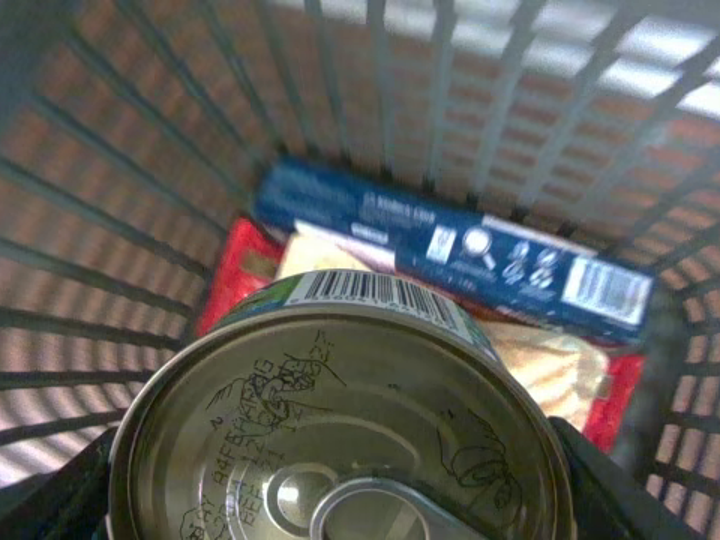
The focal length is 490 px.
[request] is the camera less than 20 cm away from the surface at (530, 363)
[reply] No.
